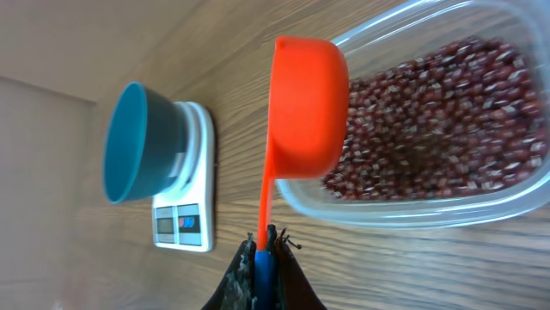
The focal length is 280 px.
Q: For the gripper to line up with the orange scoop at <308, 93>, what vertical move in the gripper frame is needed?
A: Up: 49 millimeters.
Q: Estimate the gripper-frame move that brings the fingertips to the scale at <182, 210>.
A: Left: 131 millimeters; down: 168 millimeters; forward: 256 millimeters.
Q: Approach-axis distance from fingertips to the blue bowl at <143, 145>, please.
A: Approximately 221 millimeters.
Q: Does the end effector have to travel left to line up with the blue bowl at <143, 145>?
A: Yes.
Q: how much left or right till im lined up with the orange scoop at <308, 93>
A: Right: 13 millimeters.
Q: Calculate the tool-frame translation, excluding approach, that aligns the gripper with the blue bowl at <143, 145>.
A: Left: 149 millimeters; down: 53 millimeters.
